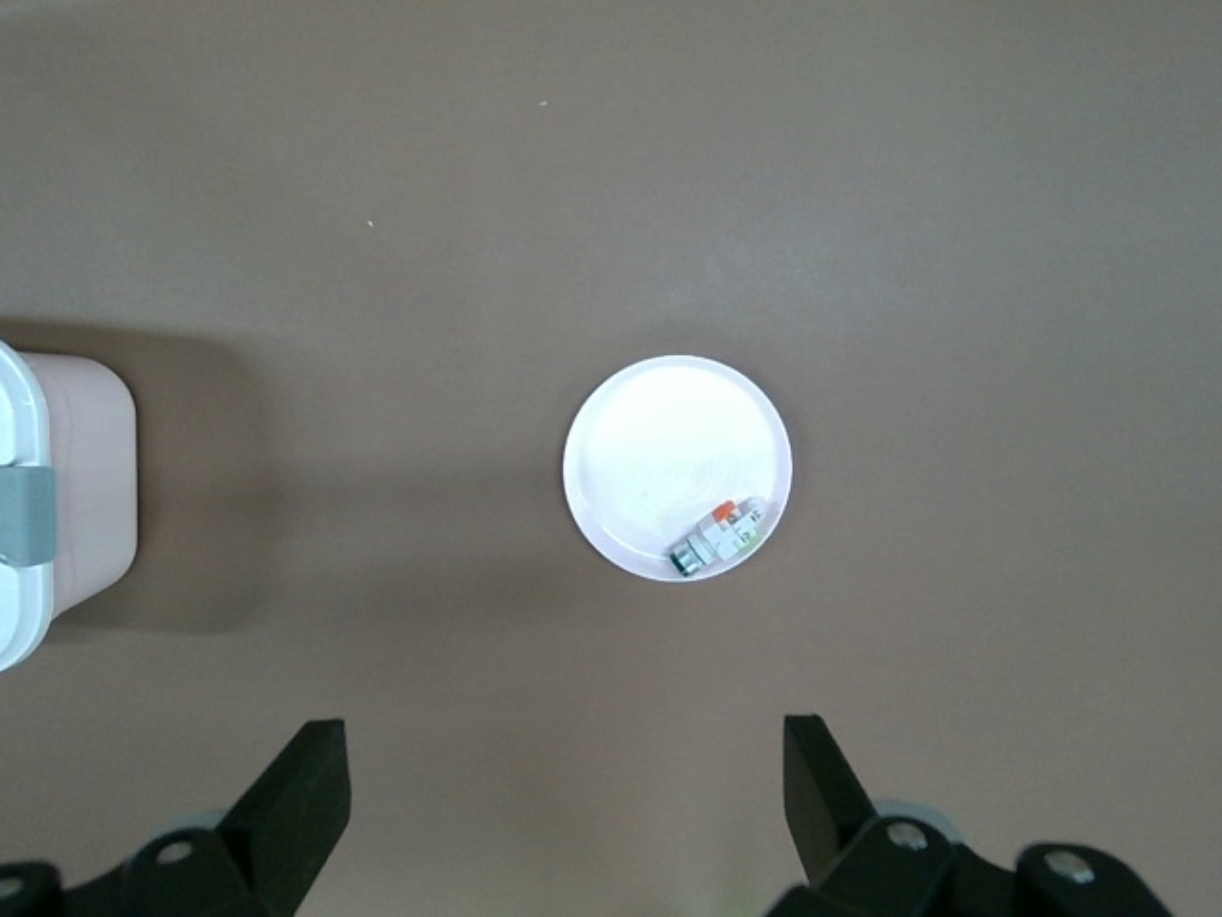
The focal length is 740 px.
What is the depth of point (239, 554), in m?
0.631
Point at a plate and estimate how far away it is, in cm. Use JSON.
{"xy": [676, 438], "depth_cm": 61.1}
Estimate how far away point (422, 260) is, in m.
0.595
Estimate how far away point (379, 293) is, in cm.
59.9
